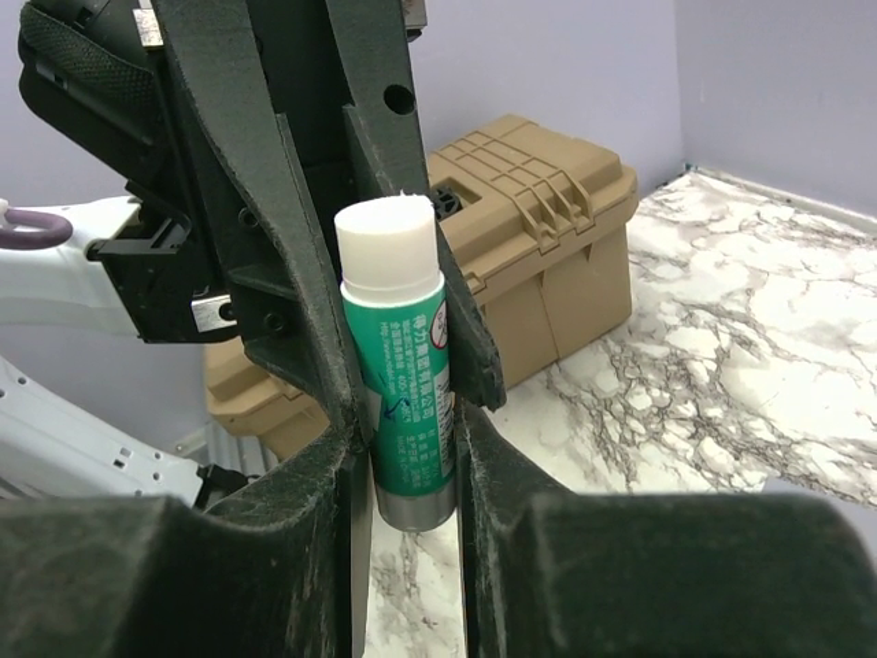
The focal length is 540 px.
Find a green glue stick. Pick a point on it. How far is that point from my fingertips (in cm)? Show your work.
Where the fingertips would meet: at (421, 403), depth ≈ 14.9 cm
Green glue stick: at (398, 370), depth ≈ 10.1 cm
Forward = object depth - fingertip depth = 10.1 - 14.9 = -4.8 cm
Right of the fingertips ≈ -0.3 cm
Down from the fingertips ≈ -1.2 cm
Total distance = √(forward² + right² + down²) = √((-4.8)² + (-0.3)² + (-1.2)²) = 5.0 cm
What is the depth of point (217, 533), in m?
0.043
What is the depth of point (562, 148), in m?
0.530
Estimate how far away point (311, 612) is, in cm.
7.0
